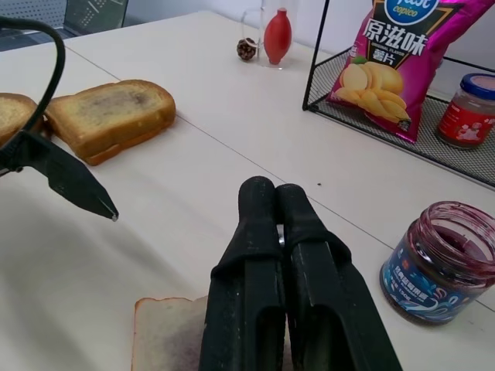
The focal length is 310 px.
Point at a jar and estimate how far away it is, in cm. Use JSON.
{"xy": [444, 260], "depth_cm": 18.5}
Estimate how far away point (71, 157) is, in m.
0.177
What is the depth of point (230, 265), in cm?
6.4
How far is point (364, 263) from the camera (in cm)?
25.7
